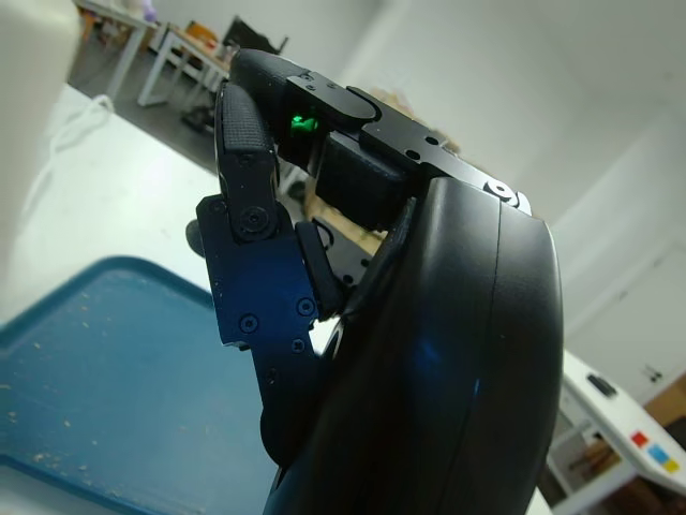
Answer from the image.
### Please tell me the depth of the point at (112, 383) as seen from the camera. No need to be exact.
17 centimetres

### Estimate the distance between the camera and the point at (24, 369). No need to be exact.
15 centimetres

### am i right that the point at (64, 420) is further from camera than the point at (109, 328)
no

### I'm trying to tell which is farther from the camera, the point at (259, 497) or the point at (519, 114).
the point at (519, 114)

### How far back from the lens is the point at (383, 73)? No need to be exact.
320 centimetres

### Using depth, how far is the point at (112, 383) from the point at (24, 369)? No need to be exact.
4 centimetres

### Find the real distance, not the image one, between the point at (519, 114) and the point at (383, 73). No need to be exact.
151 centimetres

